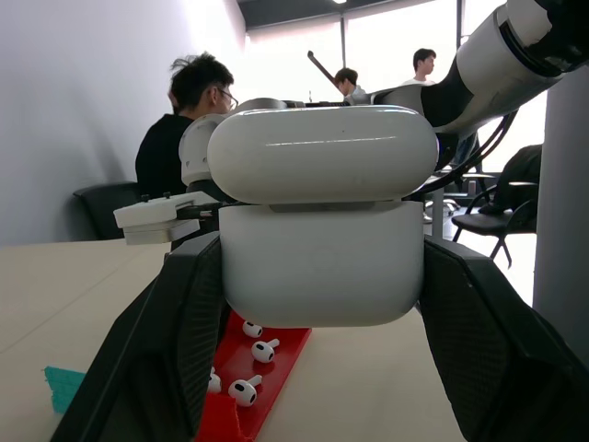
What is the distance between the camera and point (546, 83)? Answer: It's about 26.3 centimeters away.
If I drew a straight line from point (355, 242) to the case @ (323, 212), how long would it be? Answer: roughly 1.0 centimeters
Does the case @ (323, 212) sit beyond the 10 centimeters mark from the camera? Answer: No.
